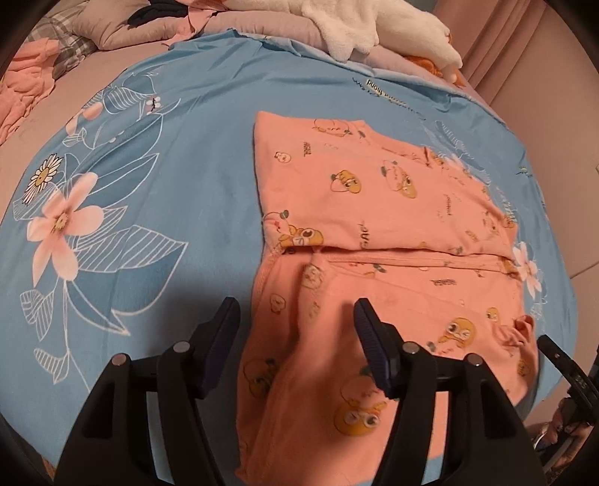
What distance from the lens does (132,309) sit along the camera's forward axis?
106mm

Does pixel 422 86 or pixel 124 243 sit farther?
pixel 422 86

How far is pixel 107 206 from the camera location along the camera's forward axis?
130 mm

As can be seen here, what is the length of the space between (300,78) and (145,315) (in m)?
0.34

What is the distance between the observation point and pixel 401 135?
28.1cm

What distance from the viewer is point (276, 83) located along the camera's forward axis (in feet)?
0.83

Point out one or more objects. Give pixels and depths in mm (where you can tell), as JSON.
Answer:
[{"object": "blue floral sheet", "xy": [179, 209], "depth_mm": 145}, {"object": "orange printed garment", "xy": [374, 209], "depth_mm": 166}, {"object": "mauve bedding", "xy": [112, 67]}]

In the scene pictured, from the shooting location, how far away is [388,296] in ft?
0.48

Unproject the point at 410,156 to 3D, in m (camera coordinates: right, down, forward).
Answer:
(0.141, -0.114, 0.256)

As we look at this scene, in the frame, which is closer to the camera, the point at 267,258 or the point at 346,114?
the point at 267,258

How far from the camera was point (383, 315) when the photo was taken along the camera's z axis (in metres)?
0.14

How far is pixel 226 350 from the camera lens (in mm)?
87

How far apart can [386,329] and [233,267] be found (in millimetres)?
94

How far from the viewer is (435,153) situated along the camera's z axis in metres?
0.28

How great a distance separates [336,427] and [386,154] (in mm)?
248

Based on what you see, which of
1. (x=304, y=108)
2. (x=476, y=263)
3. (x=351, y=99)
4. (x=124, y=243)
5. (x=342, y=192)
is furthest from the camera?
(x=351, y=99)

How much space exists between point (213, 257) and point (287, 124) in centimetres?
14.5

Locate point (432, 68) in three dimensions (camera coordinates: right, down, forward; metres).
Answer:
(0.384, -0.514, 0.434)
